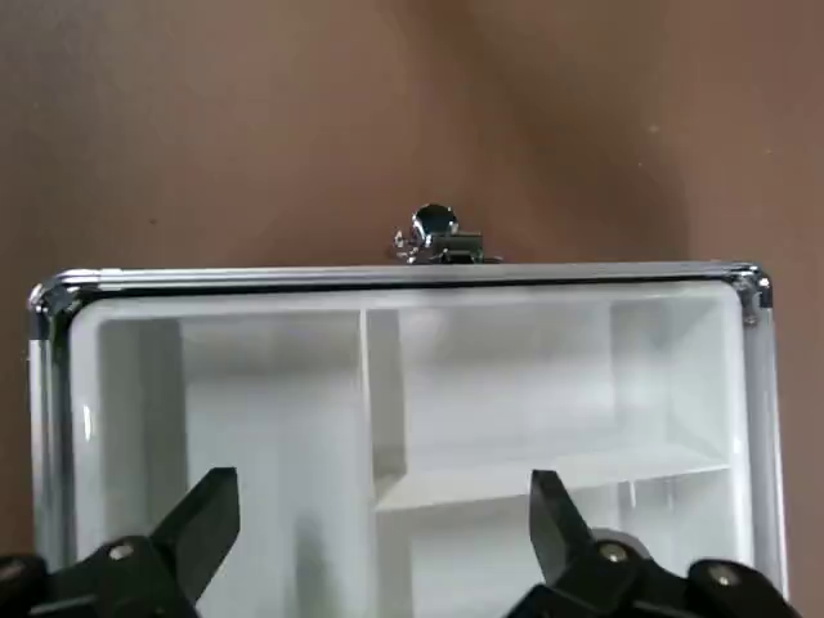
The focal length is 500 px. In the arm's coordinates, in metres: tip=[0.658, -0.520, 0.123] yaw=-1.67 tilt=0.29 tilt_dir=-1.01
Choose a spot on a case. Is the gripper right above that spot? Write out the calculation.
Case: pixel (384, 404)
Where the gripper would land: (371, 450)
Error right in the image ~ 0.006 m
Error up in the image ~ 0.018 m
Image right, in the arm's axes = (cos(yaw), sin(yaw)) = (cos(-1.67), sin(-1.67)) = (-0.099, -0.995)
Image up, in the arm's axes = (-sin(yaw), cos(yaw)) = (0.995, -0.099)
Move = error right * image right + error up * image up = 0.006 * (-0.099, -0.995) + 0.018 * (0.995, -0.099) = (0.017, -0.008) m
Goal = tip + move = (0.658, -0.520) + (0.017, -0.008) = (0.675, -0.528) m
Length of the move = sqrt(0.017**2 + (-0.008)**2) = 0.019 m
Lined up (within 0.02 m)? 0.019 < 0.02, so yes
